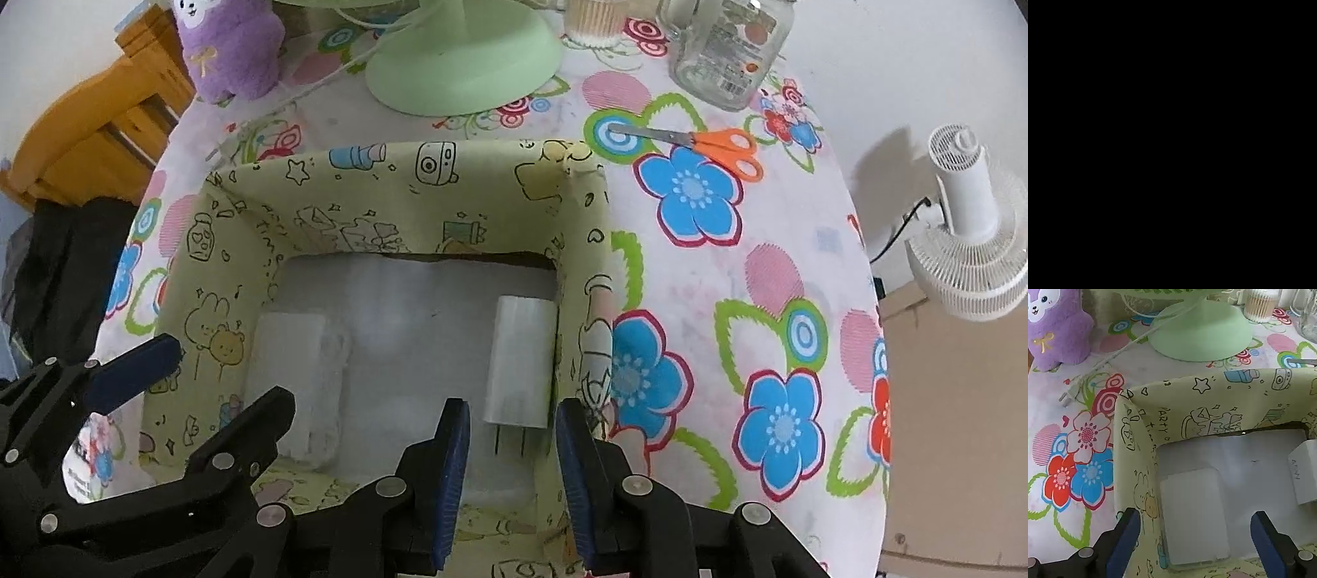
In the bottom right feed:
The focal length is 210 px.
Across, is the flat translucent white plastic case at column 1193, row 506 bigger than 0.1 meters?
no
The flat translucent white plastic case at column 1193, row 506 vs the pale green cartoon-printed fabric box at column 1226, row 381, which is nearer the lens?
In the comparison between the flat translucent white plastic case at column 1193, row 506 and the pale green cartoon-printed fabric box at column 1226, row 381, the closer to the camera is the pale green cartoon-printed fabric box.
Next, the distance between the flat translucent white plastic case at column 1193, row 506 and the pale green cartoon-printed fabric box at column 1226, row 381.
The distance separating the flat translucent white plastic case at column 1193, row 506 and the pale green cartoon-printed fabric box at column 1226, row 381 is roughly 0.10 meters.
